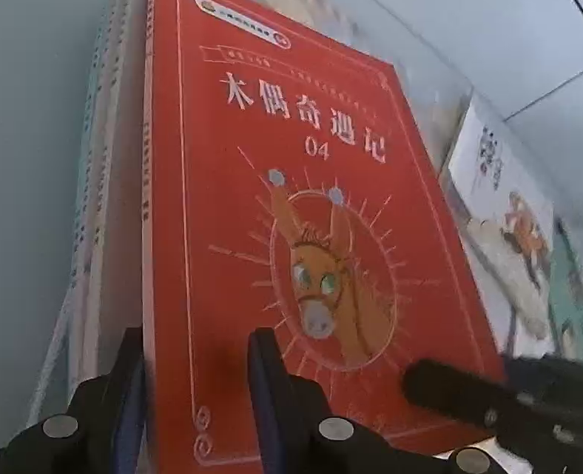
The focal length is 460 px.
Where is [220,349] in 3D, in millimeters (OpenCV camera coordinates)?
(-19, 32, 123)

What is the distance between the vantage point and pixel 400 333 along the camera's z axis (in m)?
0.173

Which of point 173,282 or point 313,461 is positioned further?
point 173,282

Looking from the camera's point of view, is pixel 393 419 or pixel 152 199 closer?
pixel 152 199

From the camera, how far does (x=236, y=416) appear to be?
0.385 ft

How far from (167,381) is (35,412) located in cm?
5.1

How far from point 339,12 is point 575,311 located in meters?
0.405

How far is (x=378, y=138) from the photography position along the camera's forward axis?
0.735 ft

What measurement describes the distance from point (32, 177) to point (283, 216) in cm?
9.3

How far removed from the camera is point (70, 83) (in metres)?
0.169

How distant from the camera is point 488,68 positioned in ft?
1.522

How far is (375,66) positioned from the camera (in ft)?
0.862

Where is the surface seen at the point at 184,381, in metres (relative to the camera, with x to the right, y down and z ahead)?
(-0.027, 0.038, 0.112)

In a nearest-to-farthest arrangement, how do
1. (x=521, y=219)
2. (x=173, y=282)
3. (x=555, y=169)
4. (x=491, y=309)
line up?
(x=173, y=282)
(x=491, y=309)
(x=521, y=219)
(x=555, y=169)

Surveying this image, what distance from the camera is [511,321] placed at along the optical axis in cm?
32.8

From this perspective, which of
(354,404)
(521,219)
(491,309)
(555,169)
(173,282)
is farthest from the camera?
(555,169)

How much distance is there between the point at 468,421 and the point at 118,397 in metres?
0.122

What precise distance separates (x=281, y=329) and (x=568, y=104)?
1.752ft

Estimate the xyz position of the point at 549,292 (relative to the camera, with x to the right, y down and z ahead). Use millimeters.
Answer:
(259, 55, 398)

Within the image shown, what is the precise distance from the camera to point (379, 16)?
1.292 feet

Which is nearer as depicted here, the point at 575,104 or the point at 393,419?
the point at 393,419

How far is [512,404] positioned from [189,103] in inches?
6.08

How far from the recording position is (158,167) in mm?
135
